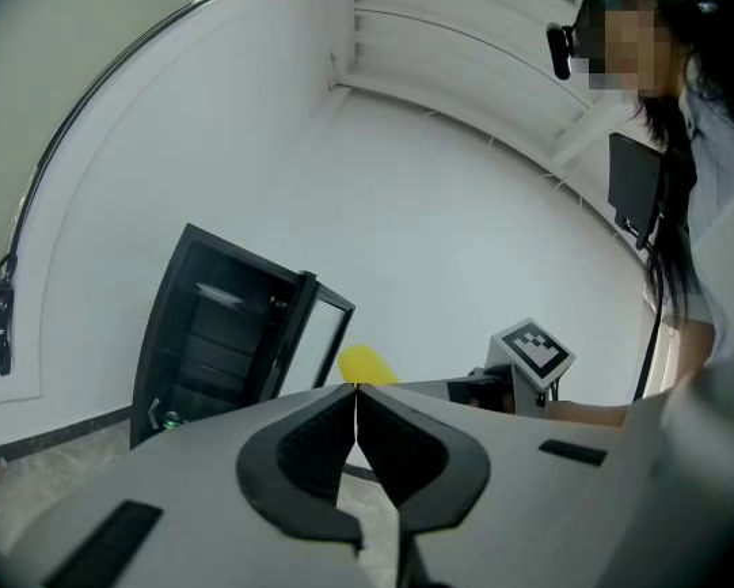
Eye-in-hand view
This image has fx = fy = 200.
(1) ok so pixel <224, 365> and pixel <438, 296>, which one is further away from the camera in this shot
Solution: pixel <438, 296>
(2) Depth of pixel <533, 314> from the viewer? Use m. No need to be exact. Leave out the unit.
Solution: 1.22
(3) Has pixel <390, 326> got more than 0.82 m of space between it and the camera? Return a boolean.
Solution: true
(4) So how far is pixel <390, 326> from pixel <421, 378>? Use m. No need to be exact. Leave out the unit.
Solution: 0.36
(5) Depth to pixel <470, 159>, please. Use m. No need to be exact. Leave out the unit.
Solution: 1.32
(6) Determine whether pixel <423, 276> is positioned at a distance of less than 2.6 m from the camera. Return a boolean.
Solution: true
